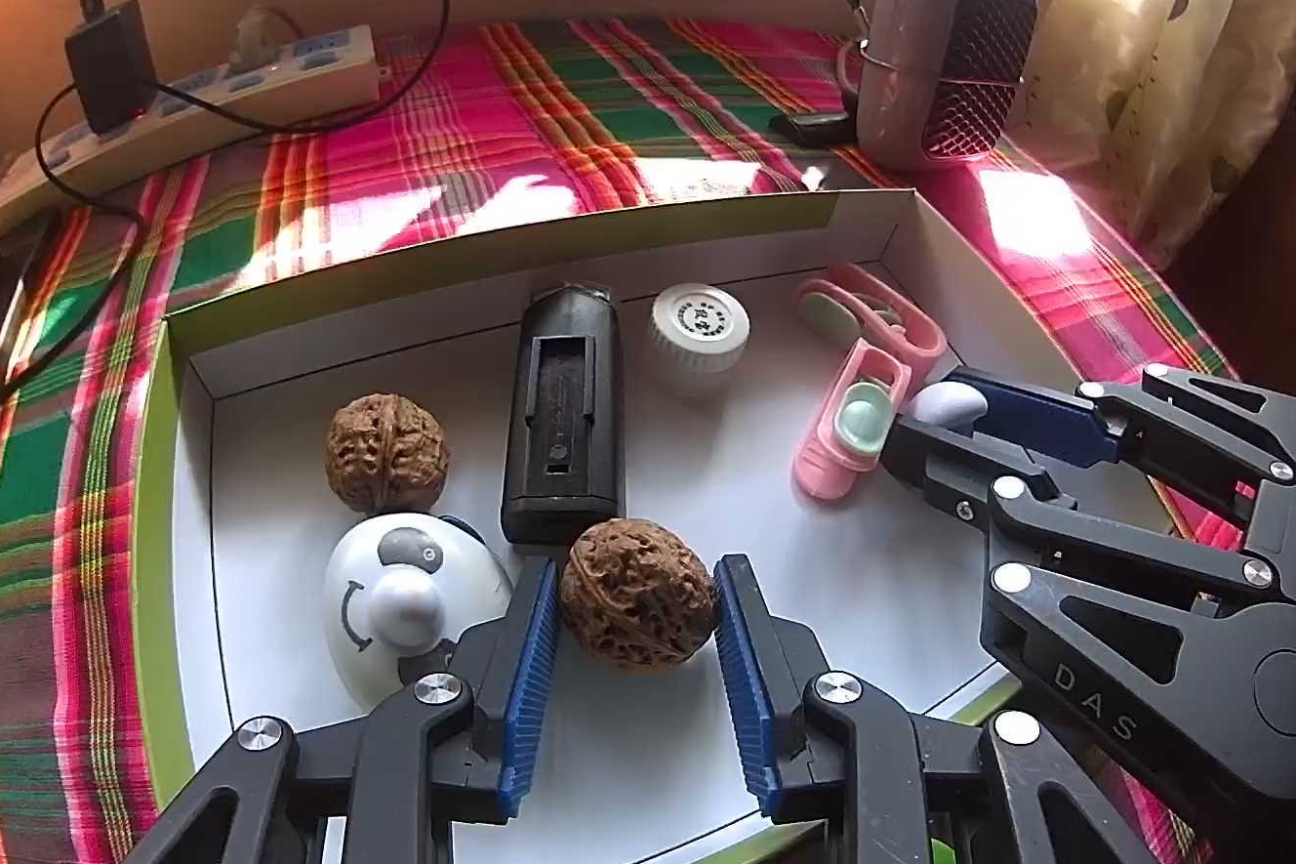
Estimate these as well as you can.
- Reading this photo left to right like a line of text, which comes first, the white round gadget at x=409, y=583 or the dark walnut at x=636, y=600?
- The white round gadget.
- Pulling the white round gadget to centre it in the picture: is the leading edge its left or right side?
- Right.
